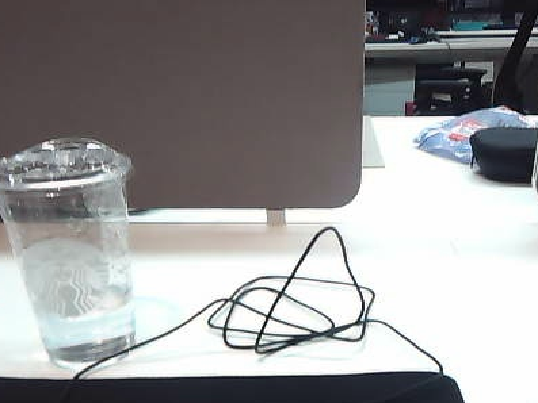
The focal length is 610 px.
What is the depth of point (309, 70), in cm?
66.7
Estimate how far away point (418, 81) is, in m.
3.511
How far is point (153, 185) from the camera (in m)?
0.736
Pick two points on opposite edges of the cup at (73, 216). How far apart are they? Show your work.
True size ≈ 16.1 cm
Opposite edges: (45, 141), (122, 347)
Size in the image = √((122 - 45)² + (347 - 141)²) = 220 px
